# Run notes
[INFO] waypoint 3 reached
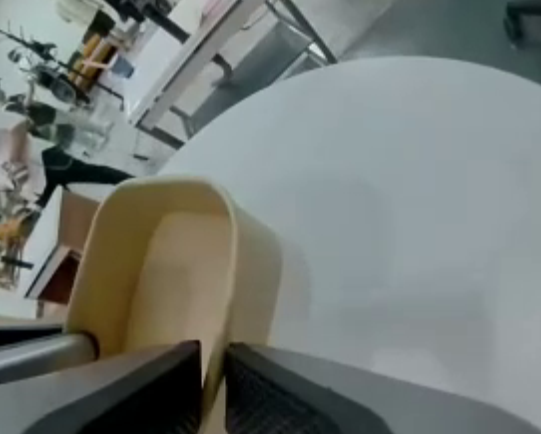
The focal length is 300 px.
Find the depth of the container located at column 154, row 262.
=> ~0.16 m
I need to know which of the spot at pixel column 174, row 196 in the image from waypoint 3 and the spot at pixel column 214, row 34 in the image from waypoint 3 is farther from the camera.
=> the spot at pixel column 214, row 34 in the image from waypoint 3
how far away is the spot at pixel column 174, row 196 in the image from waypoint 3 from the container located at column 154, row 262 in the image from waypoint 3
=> ~0.04 m
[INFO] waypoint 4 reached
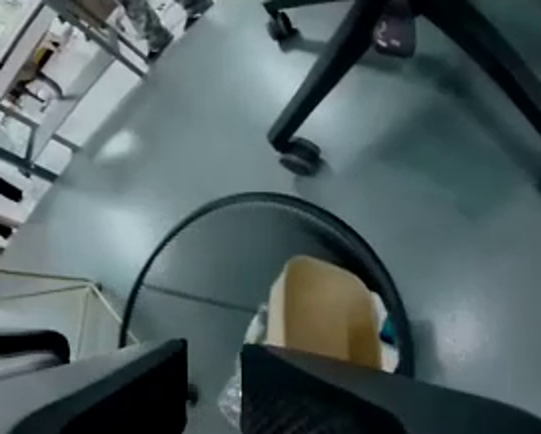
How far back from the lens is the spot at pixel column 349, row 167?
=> ~0.49 m
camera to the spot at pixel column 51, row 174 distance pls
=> ~1.12 m
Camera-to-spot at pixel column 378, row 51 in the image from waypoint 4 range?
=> ~0.31 m
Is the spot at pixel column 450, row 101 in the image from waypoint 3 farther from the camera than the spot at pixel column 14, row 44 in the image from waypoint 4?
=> no
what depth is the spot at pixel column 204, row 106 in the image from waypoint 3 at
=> ~1.29 m
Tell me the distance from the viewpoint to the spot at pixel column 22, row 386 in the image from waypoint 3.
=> ~0.06 m
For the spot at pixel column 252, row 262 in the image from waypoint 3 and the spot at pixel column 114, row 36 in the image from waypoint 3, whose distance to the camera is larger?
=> the spot at pixel column 114, row 36 in the image from waypoint 3
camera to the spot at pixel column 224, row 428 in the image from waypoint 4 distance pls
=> ~0.45 m
